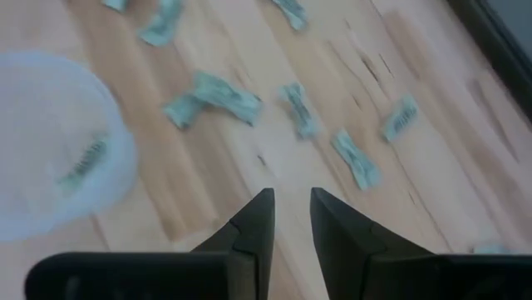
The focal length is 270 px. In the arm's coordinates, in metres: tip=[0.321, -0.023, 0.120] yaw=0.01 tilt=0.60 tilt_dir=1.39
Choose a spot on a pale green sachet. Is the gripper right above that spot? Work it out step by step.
Pale green sachet: pixel (364, 170)
Where the gripper would land: (259, 207)
Error right in the image ≈ 0.103 m
Error up in the image ≈ 0.037 m
Image right, in the arm's axes = (cos(yaw), sin(yaw)) = (cos(0.01), sin(0.01)) = (1.000, 0.010)
Image up, in the arm's axes = (-sin(yaw), cos(yaw)) = (-0.010, 1.000)
Move = error right × image right + error up × image up = 0.103 × (1.000, 0.010) + 0.037 × (-0.010, 1.000) = (0.103, 0.038) m
Target = tip + move = (0.321, -0.023) + (0.103, 0.038) = (0.424, 0.015) m
Distance to move = √(0.103² + 0.038²) = 0.110 m
Lined up (within 0.02 m)? 0.110 ≥ 0.02, so no
